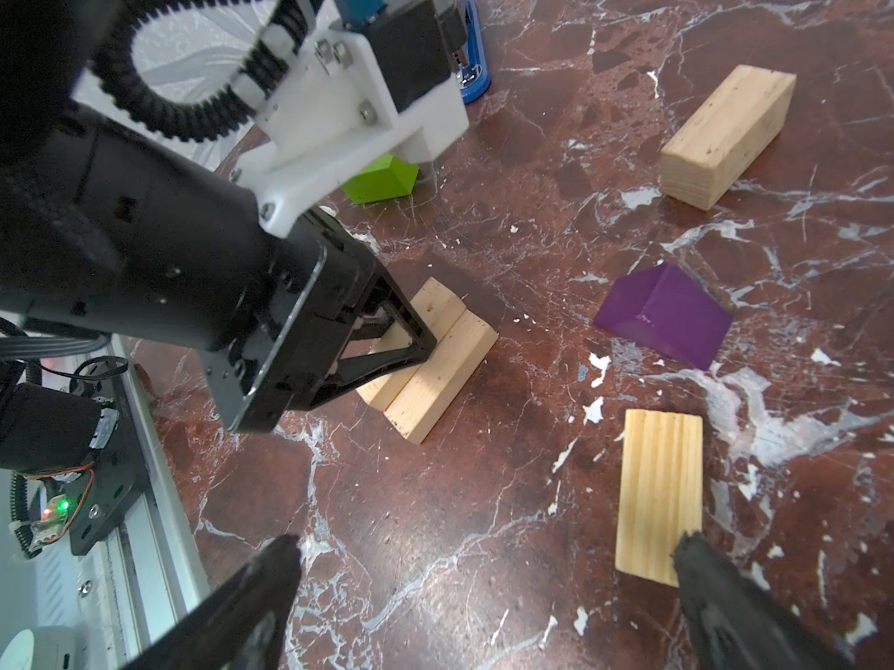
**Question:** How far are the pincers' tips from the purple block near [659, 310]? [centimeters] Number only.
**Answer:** 12.3

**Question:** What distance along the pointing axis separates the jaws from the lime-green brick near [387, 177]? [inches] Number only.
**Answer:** 10.3

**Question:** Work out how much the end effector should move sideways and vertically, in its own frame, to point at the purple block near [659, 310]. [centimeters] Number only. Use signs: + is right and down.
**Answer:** (8.0, -2.3)

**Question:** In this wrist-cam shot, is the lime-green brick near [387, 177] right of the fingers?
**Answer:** nope

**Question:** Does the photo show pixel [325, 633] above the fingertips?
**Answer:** nope

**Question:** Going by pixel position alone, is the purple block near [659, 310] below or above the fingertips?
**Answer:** above

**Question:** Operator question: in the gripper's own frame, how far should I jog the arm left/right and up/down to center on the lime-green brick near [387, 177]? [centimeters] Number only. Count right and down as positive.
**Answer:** (-7.3, -5.8)

